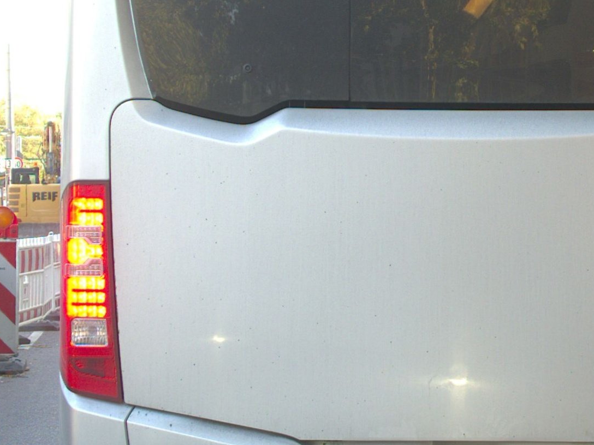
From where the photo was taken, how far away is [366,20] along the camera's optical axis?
5.69 m

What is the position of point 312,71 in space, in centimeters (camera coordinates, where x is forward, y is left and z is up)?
(571, -5, 46)

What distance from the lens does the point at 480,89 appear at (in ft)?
18.7

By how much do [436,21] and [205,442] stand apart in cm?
147

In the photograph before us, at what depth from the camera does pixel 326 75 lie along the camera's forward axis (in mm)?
5709

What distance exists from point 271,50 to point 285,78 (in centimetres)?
9

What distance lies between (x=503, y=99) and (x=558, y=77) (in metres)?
0.18

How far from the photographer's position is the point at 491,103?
5.72 meters

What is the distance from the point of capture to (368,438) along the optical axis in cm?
573

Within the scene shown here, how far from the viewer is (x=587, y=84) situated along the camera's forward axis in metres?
5.68

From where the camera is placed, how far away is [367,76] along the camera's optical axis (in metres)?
5.72

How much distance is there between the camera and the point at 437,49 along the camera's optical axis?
5.75 meters

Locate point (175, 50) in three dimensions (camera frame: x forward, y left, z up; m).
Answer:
(5.71, 0.37, 0.52)

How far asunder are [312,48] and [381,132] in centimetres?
33

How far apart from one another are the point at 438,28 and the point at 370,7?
0.71 ft

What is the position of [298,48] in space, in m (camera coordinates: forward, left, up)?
(5.72, -0.01, 0.53)

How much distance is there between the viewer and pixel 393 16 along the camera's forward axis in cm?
571

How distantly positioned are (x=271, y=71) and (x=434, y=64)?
499mm
